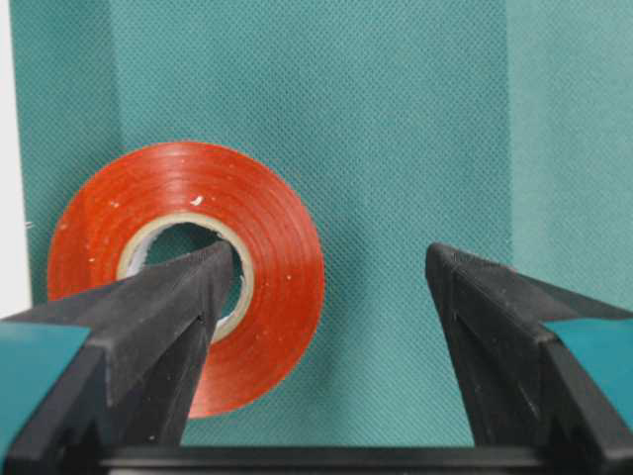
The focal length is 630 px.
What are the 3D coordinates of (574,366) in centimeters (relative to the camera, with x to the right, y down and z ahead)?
(3.8, 1.9, 8.8)

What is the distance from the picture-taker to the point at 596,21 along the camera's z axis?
0.606 ft

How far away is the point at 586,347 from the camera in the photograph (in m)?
0.091

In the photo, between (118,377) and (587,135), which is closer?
(118,377)

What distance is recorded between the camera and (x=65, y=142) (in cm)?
18.4

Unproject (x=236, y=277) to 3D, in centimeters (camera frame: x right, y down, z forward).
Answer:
(-2.0, 1.3, 18.6)

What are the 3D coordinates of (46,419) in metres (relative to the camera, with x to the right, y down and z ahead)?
(-0.037, 0.027, 0.090)

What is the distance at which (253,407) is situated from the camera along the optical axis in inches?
7.43

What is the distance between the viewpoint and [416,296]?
0.188 meters

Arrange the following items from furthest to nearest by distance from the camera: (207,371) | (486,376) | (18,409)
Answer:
(207,371) → (486,376) → (18,409)

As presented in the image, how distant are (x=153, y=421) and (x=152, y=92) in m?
0.099

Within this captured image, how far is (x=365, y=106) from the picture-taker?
0.185 metres

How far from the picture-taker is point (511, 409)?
122 millimetres

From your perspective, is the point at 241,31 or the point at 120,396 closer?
the point at 120,396

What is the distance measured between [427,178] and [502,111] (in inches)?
1.17

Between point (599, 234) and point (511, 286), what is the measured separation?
0.083m

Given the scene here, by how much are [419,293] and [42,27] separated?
135 millimetres

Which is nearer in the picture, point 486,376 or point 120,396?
point 120,396

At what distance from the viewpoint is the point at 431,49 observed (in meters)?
0.185

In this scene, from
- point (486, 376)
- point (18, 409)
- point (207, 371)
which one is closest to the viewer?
point (18, 409)

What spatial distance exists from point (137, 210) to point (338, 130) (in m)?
0.062

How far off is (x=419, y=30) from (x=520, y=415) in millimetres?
114

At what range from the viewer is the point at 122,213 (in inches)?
6.60
